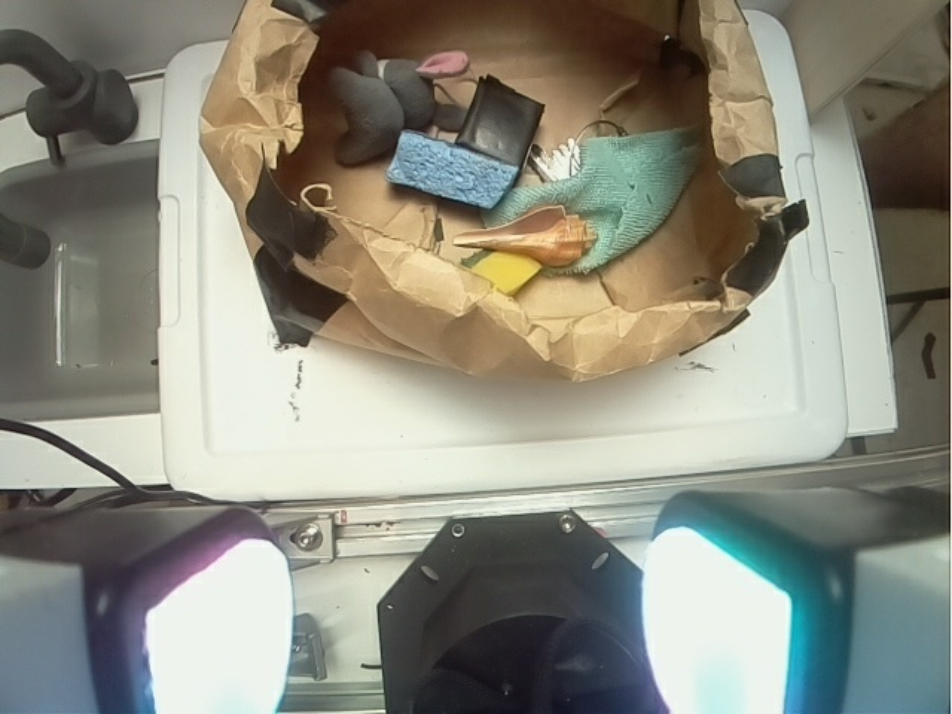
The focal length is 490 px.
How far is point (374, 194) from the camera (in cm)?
28.6
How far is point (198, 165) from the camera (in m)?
0.29
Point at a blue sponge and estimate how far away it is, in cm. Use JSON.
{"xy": [438, 167], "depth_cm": 26.3}
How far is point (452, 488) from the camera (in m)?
0.28
